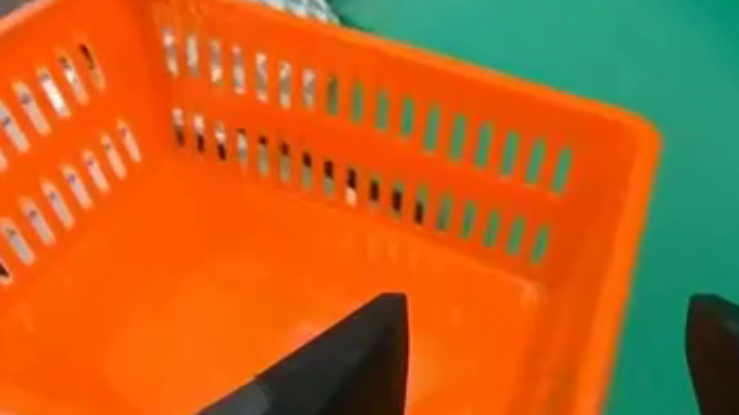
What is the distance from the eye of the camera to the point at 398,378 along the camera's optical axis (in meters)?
0.098

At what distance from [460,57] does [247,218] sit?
21.9 cm

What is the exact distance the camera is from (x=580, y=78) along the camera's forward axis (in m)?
0.313

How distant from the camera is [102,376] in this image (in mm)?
179

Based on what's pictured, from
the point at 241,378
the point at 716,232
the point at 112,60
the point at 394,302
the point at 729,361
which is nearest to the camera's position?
the point at 729,361

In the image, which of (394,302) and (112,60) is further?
(112,60)

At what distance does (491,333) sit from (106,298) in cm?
10.3

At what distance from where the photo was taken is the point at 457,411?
172 mm

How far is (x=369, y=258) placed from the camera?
201 millimetres

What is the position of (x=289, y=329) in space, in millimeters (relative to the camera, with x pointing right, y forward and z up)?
(-20, 187, -33)

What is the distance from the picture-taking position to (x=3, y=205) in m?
0.182

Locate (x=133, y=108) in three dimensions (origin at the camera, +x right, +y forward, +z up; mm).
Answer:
(-66, 210, 28)

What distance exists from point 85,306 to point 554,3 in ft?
0.865

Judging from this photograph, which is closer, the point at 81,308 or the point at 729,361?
the point at 729,361

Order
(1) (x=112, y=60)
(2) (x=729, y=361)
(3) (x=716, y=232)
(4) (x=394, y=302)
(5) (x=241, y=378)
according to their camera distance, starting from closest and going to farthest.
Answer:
(2) (x=729, y=361), (4) (x=394, y=302), (5) (x=241, y=378), (1) (x=112, y=60), (3) (x=716, y=232)

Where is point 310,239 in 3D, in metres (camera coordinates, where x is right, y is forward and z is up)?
(-0.016, 0.206, -0.009)

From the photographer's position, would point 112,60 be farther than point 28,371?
Yes

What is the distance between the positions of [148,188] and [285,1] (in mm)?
281

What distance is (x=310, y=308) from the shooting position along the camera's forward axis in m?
0.191

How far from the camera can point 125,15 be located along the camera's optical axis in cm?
20.0

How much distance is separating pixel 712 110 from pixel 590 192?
12.4 cm

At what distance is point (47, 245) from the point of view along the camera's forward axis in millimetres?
195

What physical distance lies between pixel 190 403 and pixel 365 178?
0.244 ft
